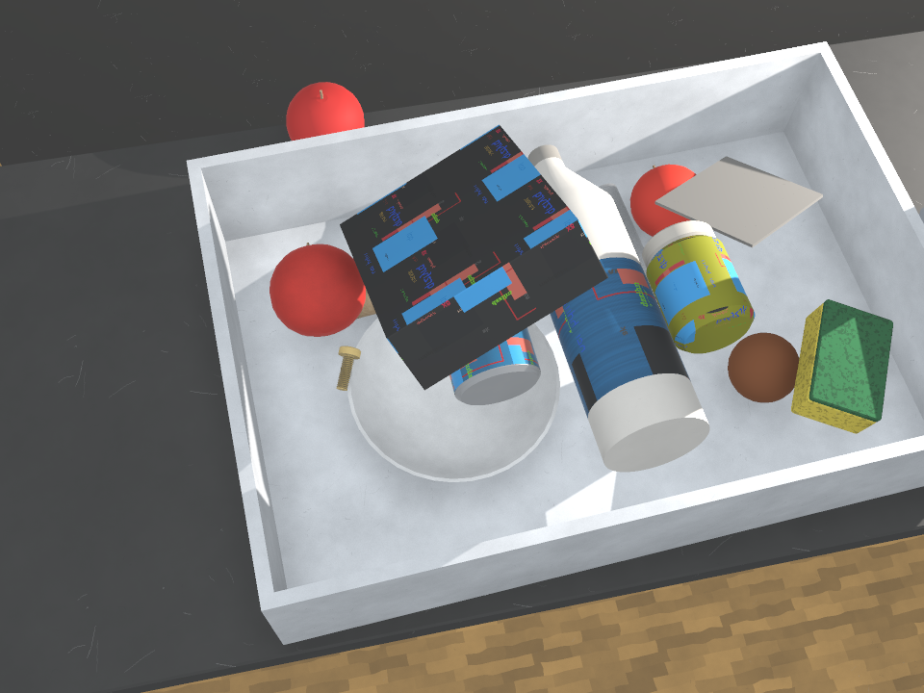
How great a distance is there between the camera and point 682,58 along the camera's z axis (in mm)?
1587

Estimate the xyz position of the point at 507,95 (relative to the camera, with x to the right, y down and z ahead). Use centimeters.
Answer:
(4.8, -26.3, 110.5)

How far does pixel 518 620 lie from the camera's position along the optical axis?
1.547 metres

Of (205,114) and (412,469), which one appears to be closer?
(412,469)

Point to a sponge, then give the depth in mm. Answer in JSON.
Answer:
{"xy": [842, 367], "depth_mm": 874}

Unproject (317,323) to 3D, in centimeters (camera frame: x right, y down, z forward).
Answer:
(-12.3, -1.9, 89.3)

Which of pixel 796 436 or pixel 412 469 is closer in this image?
pixel 412 469

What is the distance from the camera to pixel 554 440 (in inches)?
36.49

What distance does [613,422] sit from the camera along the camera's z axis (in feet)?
2.667

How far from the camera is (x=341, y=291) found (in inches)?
34.88

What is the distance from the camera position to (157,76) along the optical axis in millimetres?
1401

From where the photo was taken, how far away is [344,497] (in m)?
0.899

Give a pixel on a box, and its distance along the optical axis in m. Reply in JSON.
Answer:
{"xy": [469, 256], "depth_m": 0.765}

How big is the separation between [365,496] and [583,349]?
22.6cm

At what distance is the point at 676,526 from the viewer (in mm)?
821

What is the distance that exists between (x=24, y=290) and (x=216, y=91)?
0.554m

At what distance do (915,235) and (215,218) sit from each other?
611 millimetres

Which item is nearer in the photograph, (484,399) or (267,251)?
(484,399)

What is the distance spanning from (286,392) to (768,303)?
0.457 m
